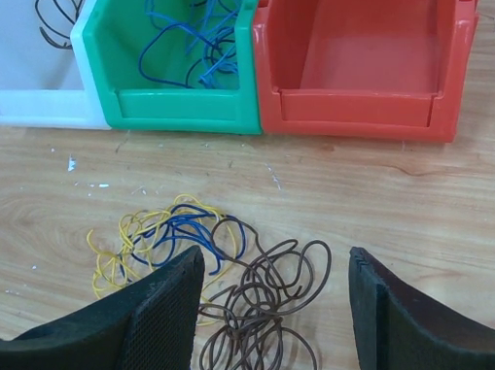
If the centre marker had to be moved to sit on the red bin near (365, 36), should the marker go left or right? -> right
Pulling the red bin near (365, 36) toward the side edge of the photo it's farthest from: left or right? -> left
